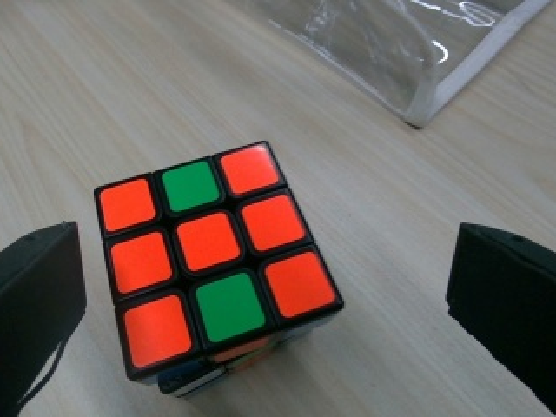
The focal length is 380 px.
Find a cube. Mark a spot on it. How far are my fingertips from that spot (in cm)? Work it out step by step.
Where the fingertips would meet: pixel (262, 230), depth ~ 11.2 cm
Cube: pixel (216, 261), depth ~ 10.2 cm
Forward = object depth - fingertip depth = 10.2 - 11.2 = -1.0 cm
Right of the fingertips ~ -1.3 cm
Down from the fingertips ~ 0.8 cm
Total distance = sqrt(forward**2 + right**2 + down**2) = sqrt((-1.0)**2 + (-1.3)**2 + 0.8**2) = 1.8 cm
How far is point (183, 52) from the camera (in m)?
0.222
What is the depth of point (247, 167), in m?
0.114
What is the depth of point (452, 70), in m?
0.208
